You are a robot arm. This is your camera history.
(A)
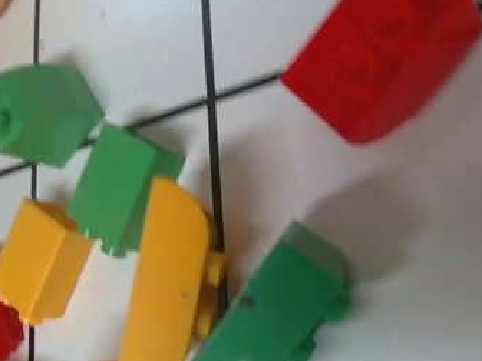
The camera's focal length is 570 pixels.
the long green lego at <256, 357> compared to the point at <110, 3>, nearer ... the long green lego at <256, 357>
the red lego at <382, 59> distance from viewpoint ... 14.6 cm
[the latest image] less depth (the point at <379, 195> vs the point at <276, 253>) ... the point at <276, 253>
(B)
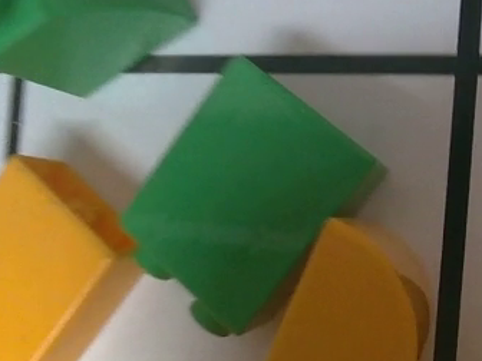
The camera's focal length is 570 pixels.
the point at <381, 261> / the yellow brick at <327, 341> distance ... 1.4 cm
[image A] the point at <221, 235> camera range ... 19.5 cm
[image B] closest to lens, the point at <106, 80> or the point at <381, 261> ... the point at <381, 261>
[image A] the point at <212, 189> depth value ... 20.1 cm
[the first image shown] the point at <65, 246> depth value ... 22.1 cm
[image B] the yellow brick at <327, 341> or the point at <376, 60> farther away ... the point at <376, 60>
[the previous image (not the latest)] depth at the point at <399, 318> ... 15.2 cm
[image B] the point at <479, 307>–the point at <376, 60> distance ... 4.9 cm
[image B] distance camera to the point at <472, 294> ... 9.5 cm
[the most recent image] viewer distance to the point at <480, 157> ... 9.6 cm
